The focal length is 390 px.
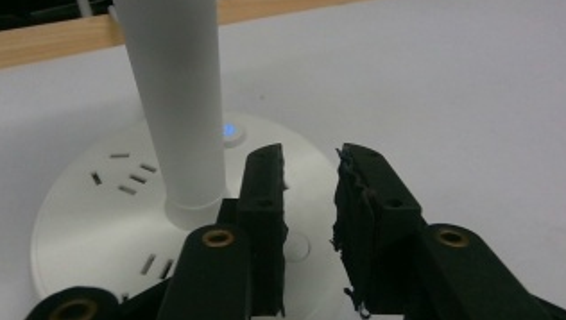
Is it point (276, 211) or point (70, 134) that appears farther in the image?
point (70, 134)

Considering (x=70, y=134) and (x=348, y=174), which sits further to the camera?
(x=70, y=134)

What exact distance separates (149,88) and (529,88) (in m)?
0.268

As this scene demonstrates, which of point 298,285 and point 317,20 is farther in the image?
point 317,20

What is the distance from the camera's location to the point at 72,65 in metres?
0.258

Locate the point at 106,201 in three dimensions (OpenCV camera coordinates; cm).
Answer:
(-6.5, 1.5, 14.3)

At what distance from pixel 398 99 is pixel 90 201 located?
7.49 inches

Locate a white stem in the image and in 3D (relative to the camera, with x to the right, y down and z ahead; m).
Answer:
[169,84], at (-0.029, -0.019, 0.098)

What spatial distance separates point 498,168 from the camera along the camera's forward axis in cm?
21.2

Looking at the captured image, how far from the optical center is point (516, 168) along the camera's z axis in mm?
213

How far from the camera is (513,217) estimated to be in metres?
0.190

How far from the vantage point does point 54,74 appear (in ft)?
0.822

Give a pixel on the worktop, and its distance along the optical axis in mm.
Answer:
(477,102), 254 mm

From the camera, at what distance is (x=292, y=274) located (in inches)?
5.10

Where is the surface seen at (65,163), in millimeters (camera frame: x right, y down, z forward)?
(-111, 2, 196)

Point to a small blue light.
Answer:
(228, 131)

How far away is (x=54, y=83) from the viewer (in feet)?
0.798

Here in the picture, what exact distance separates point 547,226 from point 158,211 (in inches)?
7.05

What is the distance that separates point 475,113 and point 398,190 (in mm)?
192

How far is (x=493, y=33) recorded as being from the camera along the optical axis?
32.4 cm
